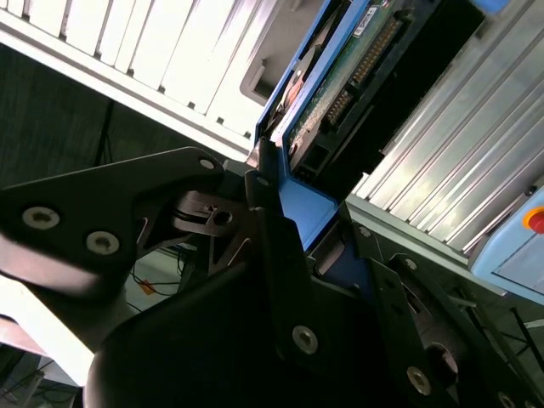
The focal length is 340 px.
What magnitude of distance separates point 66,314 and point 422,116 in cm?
45.5

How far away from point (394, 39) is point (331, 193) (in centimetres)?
6.0

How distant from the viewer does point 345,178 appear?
0.135 m

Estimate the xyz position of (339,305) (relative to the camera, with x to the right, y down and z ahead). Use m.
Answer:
(0.018, 0.027, 0.086)

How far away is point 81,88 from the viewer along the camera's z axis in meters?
1.199

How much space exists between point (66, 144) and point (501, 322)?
2252mm

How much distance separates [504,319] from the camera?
176.2 centimetres

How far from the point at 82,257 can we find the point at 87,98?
1.370 metres

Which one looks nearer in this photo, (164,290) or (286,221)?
(286,221)

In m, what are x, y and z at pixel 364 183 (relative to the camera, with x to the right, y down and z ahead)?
(0.133, -0.027, 0.481)

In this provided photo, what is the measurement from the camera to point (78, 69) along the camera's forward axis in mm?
397

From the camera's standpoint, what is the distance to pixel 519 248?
0.492 m

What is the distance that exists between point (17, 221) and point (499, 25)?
1.594ft

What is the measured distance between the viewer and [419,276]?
0.115m

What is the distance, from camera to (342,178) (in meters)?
0.136

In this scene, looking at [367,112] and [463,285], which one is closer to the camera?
[367,112]

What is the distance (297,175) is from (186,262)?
1299 millimetres

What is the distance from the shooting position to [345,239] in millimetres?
125

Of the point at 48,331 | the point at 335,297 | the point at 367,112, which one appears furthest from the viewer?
the point at 367,112

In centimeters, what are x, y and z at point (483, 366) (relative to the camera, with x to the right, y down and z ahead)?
(5.5, 4.3, 8.7)

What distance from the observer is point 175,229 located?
10.9cm

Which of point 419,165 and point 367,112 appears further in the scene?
point 419,165

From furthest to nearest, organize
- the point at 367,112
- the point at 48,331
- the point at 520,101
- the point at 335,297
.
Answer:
the point at 520,101, the point at 367,112, the point at 335,297, the point at 48,331
